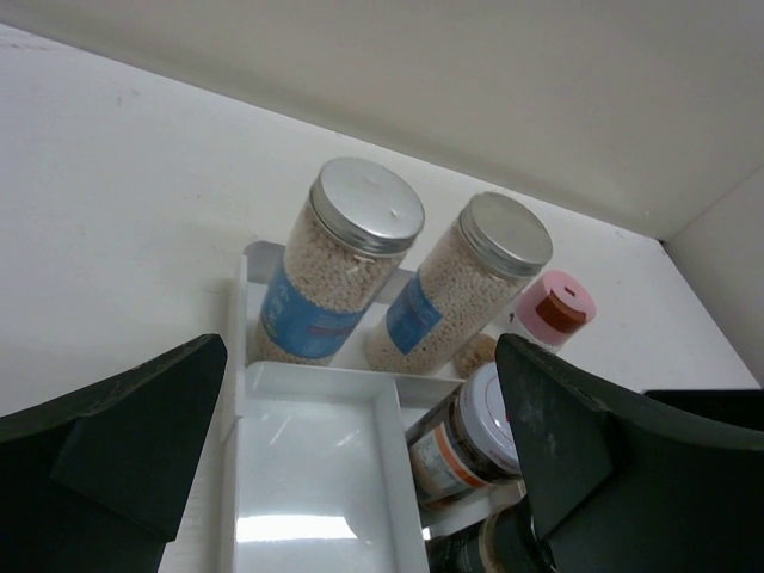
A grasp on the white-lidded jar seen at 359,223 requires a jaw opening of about 0.054 m.
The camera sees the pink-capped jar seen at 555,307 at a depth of 0.318 m.
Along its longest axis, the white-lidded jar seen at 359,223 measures 0.127 m.
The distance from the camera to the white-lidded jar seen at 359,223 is 0.211 m.
